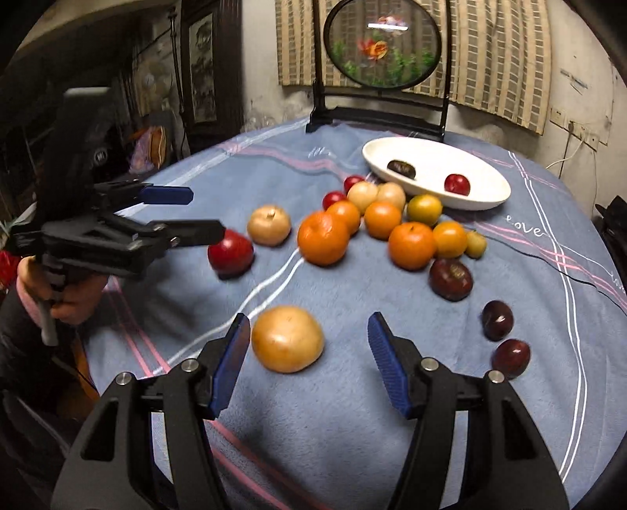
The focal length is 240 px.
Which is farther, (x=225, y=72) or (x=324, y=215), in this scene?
(x=225, y=72)

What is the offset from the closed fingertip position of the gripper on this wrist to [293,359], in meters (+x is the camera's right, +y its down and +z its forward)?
(-0.011, 0.024, 0.002)

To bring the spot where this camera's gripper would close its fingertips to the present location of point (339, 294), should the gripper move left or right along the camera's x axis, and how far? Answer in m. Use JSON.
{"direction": "right", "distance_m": 0.022}

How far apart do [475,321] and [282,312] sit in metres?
0.157

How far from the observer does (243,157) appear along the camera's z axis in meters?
0.432

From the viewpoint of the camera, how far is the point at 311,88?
3.930ft

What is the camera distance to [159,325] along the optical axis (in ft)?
0.529

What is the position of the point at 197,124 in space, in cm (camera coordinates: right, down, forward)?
(-90.7, -105.5, 156.5)

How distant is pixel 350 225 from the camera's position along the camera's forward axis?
23.5cm

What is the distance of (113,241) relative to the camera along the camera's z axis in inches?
3.69

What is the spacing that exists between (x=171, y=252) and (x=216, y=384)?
0.721 feet

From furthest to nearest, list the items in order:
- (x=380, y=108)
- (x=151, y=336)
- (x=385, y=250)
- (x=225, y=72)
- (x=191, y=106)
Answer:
(x=191, y=106)
(x=225, y=72)
(x=380, y=108)
(x=385, y=250)
(x=151, y=336)

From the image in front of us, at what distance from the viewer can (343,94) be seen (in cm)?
54.3

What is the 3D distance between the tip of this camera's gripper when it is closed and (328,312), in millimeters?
52

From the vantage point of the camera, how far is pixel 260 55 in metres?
1.176

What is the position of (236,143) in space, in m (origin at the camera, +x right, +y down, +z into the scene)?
(-0.170, -0.259, 0.494)

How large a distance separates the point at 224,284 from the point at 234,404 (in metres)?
0.110

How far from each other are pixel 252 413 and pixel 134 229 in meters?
0.123

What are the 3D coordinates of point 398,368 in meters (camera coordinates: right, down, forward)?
(0.031, 0.039, 0.074)

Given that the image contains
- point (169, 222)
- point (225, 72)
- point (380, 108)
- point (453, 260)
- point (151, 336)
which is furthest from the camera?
point (225, 72)

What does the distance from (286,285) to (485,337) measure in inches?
6.89

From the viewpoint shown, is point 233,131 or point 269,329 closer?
point 269,329

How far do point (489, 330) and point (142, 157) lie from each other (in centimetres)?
232.2

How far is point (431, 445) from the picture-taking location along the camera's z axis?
0.130ft

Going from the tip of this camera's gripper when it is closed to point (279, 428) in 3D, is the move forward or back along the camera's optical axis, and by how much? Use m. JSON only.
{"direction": "back", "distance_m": 0.023}

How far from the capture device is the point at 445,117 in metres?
0.450

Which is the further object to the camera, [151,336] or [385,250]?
[385,250]
